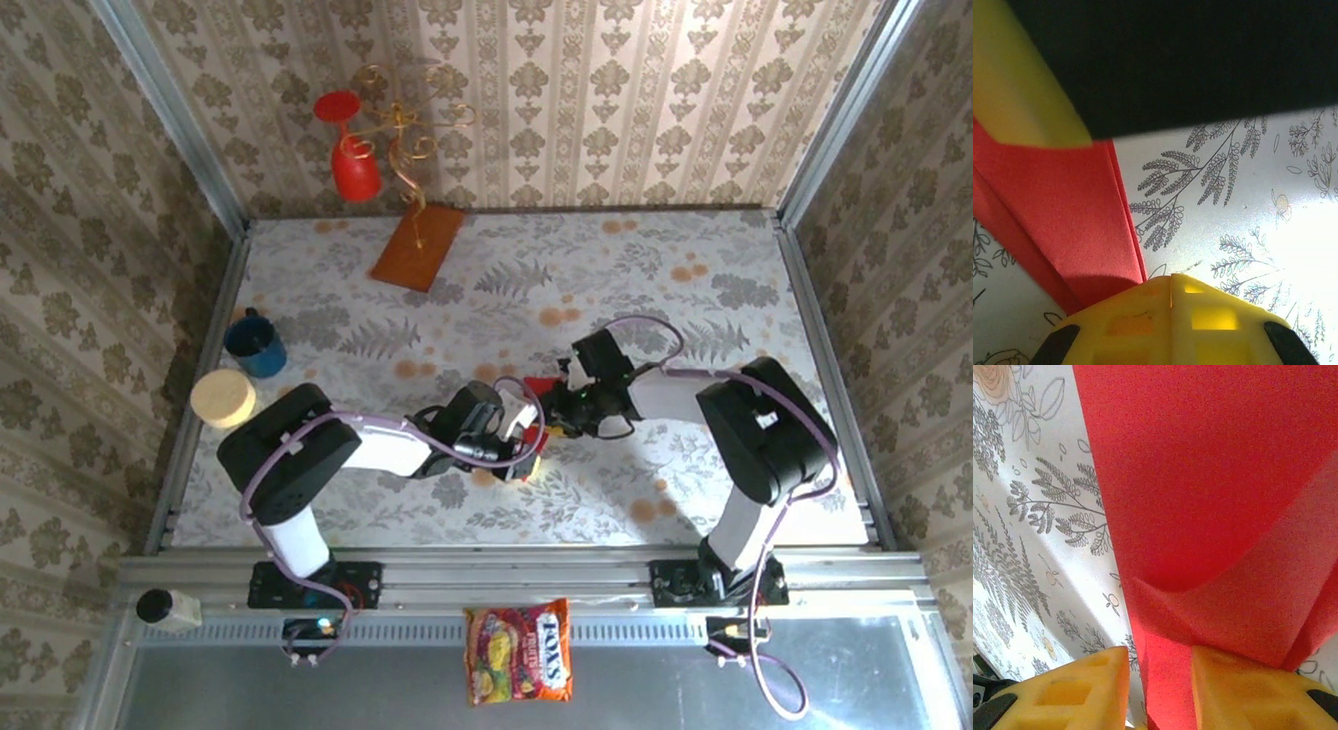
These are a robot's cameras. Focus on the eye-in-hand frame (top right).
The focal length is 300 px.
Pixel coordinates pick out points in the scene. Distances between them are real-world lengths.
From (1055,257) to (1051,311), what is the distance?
0.047 ft

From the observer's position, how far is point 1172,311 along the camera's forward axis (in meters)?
0.069

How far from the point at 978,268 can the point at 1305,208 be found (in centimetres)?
14.4

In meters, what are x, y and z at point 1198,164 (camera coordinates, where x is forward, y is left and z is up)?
(0.113, -0.016, 0.007)

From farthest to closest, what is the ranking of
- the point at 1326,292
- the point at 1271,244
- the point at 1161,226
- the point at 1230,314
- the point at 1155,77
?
the point at 1326,292
the point at 1271,244
the point at 1161,226
the point at 1230,314
the point at 1155,77

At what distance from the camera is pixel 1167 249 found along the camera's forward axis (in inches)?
3.96

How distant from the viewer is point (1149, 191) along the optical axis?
99 mm

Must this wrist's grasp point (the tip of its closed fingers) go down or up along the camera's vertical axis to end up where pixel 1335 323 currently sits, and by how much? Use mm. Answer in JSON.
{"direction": "down", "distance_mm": 41}

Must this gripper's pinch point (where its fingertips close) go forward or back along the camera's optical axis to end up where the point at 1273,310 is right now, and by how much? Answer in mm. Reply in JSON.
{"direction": "forward", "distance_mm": 34}

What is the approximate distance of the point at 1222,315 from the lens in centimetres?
7.1

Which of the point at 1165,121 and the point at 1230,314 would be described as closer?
the point at 1165,121

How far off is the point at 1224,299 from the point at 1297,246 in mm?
88

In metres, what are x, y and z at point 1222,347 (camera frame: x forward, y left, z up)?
(0.058, -0.013, -0.033)

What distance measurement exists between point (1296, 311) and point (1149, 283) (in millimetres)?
92

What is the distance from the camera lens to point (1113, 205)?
90 millimetres

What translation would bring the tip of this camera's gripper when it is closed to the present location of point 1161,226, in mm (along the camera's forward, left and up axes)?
(7, 3, 19)

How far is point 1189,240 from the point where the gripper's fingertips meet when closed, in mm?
20

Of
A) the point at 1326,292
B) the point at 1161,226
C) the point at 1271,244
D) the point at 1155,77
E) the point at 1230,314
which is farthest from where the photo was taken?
the point at 1326,292

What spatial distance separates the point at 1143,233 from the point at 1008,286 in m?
0.040

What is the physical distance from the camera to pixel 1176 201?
0.105 m

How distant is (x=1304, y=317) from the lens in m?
0.140

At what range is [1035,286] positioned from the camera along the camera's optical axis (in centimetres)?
7.7

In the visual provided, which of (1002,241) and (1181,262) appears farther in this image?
(1181,262)

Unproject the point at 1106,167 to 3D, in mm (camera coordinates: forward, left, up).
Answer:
(90, 15, 4)

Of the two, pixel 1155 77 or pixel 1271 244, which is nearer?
pixel 1155 77

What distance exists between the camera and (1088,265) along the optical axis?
0.083 meters

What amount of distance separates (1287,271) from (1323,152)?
0.076 m
